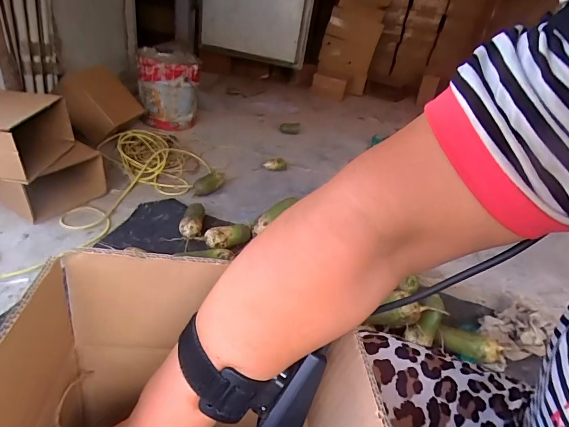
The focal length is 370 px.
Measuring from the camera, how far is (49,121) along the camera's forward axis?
99.2 centimetres

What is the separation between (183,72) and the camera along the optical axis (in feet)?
4.672

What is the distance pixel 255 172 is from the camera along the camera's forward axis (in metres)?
1.424

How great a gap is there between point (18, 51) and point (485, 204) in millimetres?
1406

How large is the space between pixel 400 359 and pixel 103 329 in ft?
0.862

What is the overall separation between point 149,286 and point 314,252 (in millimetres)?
152

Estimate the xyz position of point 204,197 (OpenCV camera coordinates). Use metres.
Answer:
(-0.270, -0.054, 1.251)

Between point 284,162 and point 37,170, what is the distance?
82.1 centimetres

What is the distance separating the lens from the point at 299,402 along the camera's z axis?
0.860ft

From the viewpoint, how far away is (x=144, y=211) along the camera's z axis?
1.148 metres

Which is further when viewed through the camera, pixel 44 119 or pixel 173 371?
pixel 44 119

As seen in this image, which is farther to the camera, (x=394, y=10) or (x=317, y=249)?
(x=394, y=10)

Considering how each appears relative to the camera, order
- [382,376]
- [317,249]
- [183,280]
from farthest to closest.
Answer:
[382,376], [183,280], [317,249]

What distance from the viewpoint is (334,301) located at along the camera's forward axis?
22.0cm

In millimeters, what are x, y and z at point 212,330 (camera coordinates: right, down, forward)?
(-45, 73, 233)

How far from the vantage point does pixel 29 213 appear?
3.523ft

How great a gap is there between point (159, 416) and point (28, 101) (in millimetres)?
1036

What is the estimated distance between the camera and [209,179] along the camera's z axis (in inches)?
48.07

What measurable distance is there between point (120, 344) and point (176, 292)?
80mm

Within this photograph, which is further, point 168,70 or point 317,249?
point 168,70

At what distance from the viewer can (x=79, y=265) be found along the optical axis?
27.3 cm

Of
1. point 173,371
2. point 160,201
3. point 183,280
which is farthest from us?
point 160,201

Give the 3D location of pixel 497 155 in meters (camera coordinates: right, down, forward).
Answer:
(0.102, -0.028, 0.177)
